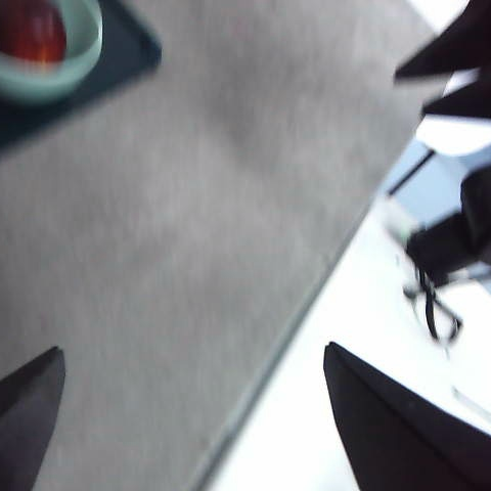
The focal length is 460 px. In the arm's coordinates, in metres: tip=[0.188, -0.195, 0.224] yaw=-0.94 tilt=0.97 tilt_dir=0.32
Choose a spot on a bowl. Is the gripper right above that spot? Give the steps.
Bowl: pixel (0, 74)
Where the gripper would land: (61, 456)
Gap right in the image ≈ -0.086 m
Gap up in the image ≈ 0.232 m
Image right, in the arm's axes = (cos(yaw), sin(yaw)) = (cos(-0.94), sin(-0.94)) = (0.590, -0.808)
Image up, in the arm's axes = (-sin(yaw), cos(yaw)) = (0.808, 0.590)
Move = gap right × image right + gap up × image up = -0.086 × (0.590, -0.808) + 0.232 × (0.808, 0.590) = (0.137, 0.206) m
Goal = tip + move = (0.188, -0.195) + (0.137, 0.206) = (0.325, 0.011) m
Distance to move = √(0.137² + 0.206²) = 0.247 m
Lined up (within 0.02 m)? 0.247 ≥ 0.02, so no
